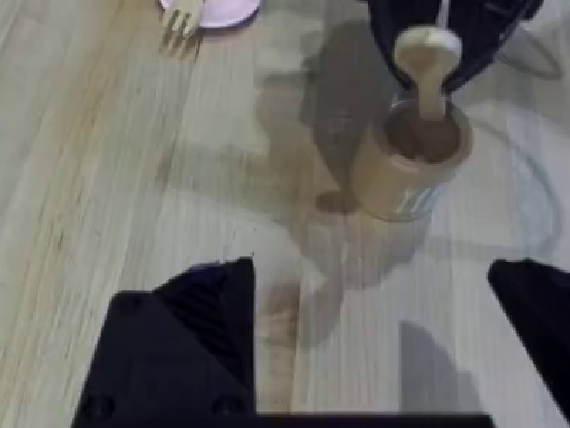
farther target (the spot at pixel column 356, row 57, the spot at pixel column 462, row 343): The spot at pixel column 356, row 57
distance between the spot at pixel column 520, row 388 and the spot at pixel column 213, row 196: 21.1 centimeters
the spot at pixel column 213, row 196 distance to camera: 32.9 centimeters
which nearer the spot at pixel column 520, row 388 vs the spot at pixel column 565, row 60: The spot at pixel column 520, row 388
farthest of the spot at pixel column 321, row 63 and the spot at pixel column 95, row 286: The spot at pixel column 321, row 63
